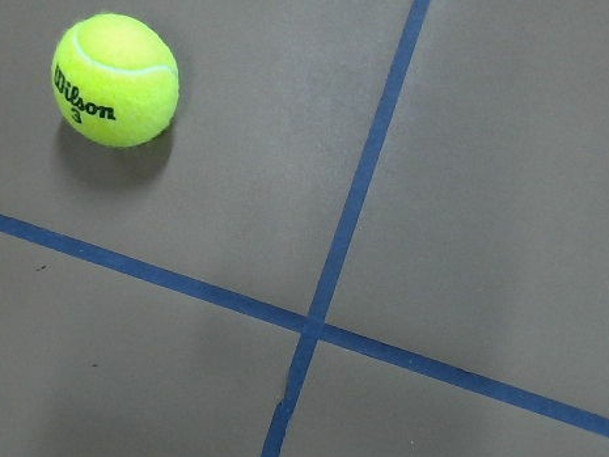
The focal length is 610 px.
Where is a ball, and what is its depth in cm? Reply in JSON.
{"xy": [114, 68], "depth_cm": 30.3}
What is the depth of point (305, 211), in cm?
35.7
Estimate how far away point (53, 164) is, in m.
0.36
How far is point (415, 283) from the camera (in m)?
0.35
